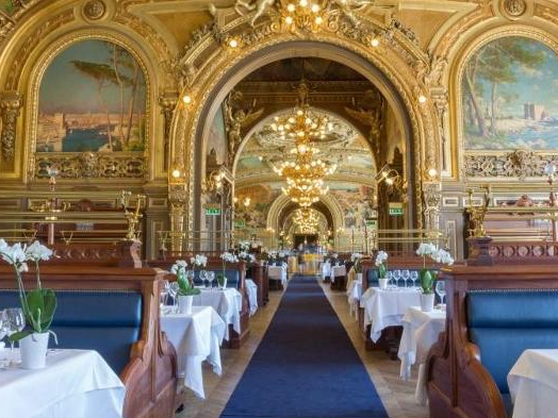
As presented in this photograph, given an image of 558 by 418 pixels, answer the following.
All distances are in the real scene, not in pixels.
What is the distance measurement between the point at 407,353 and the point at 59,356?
386 cm

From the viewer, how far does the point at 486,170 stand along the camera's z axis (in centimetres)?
1314

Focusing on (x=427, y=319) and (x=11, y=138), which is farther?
(x=11, y=138)

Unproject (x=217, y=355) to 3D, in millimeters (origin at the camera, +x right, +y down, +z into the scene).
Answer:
(-560, 1349, 5514)

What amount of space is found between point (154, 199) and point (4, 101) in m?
4.05

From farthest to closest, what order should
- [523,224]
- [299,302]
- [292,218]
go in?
[292,218] → [299,302] → [523,224]

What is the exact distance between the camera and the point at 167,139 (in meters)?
13.5

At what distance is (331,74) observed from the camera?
65.7ft

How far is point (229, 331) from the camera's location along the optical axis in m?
8.40

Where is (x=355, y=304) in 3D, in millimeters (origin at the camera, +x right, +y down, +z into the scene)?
(1425, 1786, 11051)

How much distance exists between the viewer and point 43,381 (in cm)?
251

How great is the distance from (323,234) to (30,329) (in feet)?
162

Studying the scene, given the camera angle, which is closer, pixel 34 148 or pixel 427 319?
pixel 427 319

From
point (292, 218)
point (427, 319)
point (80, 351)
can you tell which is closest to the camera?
point (80, 351)

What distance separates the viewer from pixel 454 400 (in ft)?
12.0

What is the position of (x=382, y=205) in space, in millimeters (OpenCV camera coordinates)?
(3525, -110, 19930)

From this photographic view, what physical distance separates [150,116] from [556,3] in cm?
966

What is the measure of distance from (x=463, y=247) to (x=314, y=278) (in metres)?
21.7

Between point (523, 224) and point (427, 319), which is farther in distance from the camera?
point (523, 224)

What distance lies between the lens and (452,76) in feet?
43.9

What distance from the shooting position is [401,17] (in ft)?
44.3

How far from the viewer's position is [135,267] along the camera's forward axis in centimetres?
437

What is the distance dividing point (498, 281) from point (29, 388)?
2.60 metres
